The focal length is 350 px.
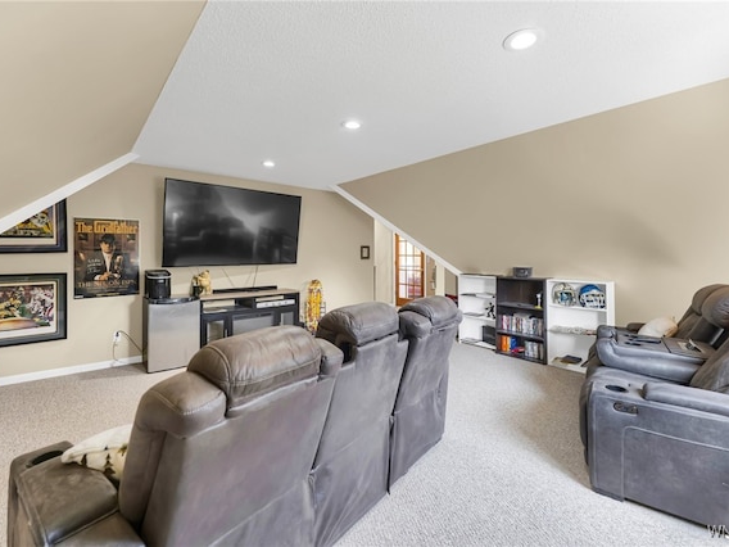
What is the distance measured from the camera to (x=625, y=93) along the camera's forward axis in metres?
2.59

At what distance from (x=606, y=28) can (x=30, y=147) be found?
3.20 meters

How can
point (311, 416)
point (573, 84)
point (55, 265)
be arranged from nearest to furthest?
point (311, 416), point (573, 84), point (55, 265)

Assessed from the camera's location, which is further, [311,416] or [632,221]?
[632,221]

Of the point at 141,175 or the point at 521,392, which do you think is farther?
the point at 141,175

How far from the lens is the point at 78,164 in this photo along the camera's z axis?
2963 mm

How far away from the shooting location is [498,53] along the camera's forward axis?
208 centimetres

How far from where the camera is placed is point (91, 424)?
2.80 m

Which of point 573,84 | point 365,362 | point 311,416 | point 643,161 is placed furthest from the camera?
point 643,161

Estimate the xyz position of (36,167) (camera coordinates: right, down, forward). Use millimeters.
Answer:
(-2125, -687, 2345)

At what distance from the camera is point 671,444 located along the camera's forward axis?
1.68 metres

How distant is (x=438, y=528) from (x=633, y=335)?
2.24 metres

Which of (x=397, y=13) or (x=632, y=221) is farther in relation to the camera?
(x=632, y=221)

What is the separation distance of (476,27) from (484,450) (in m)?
2.58

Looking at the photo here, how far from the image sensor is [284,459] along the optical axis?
48.4 inches

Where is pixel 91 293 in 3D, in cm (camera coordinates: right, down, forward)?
(-304, 22, 401)

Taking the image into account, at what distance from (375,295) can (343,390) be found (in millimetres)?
6054

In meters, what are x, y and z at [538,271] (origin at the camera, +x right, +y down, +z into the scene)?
(2.06, -0.02, 4.12)

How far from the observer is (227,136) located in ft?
11.3

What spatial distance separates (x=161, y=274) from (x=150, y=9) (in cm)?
329

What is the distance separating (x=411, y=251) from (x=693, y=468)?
7213 mm

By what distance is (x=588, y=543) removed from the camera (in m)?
1.61

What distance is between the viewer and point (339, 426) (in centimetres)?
151
